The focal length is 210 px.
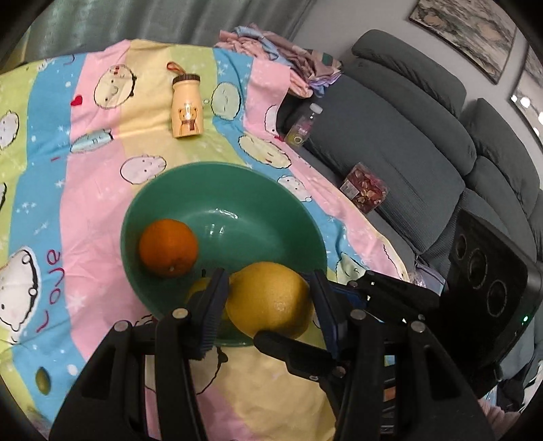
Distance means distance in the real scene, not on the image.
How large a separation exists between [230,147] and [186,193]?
0.838 feet

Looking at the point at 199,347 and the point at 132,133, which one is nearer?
the point at 199,347

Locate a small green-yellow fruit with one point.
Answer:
(42, 378)

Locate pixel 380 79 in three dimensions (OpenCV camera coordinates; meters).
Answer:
(0.442, -0.578, 0.616)

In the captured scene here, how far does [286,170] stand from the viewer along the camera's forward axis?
0.507 meters

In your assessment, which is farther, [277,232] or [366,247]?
[366,247]

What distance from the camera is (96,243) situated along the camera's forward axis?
0.185 meters

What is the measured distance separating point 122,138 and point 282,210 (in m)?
0.365

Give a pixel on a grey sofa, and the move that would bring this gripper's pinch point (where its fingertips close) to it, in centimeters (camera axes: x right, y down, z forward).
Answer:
[407, 135], offset (47.8, -34.0, 44.7)

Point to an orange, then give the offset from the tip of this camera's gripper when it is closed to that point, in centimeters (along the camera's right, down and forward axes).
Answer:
(168,249), offset (-9.9, -0.8, 5.0)

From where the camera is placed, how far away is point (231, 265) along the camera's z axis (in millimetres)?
255

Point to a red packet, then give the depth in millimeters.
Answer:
[365, 187], 540 millimeters

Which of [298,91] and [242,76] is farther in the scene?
[298,91]

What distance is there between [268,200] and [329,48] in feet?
3.860

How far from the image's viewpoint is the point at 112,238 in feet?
0.658

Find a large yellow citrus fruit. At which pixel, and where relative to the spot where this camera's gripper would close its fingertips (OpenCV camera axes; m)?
(271, 301), offset (0.000, 0.008, -0.024)

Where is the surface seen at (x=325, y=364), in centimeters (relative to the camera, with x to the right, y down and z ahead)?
(2.6, 7.1, 8.3)

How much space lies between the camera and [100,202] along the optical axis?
0.219m

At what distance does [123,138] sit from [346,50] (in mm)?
1155

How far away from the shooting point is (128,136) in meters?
0.337

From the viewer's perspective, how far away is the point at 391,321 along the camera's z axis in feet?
0.415

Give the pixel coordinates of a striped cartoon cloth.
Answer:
(85,203)

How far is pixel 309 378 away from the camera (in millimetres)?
84
